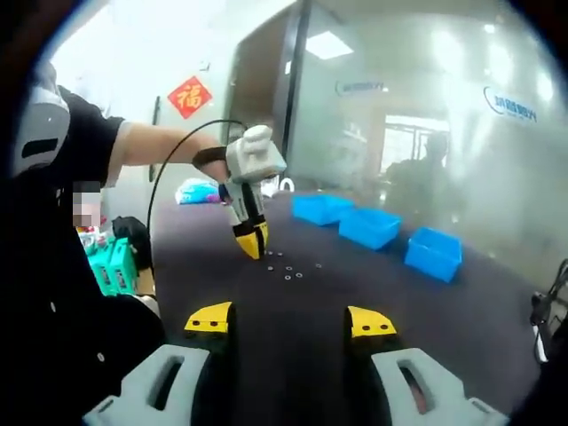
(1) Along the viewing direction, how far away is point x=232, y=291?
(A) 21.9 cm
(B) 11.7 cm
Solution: (A)
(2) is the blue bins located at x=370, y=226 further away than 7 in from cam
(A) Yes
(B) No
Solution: (A)
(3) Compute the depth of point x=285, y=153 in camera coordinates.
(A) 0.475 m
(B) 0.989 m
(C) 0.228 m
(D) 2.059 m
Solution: (B)
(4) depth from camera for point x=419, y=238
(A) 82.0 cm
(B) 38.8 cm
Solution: (B)
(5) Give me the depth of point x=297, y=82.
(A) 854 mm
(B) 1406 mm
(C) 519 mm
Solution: (A)
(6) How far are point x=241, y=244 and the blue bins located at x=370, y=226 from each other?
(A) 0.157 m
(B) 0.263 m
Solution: (B)
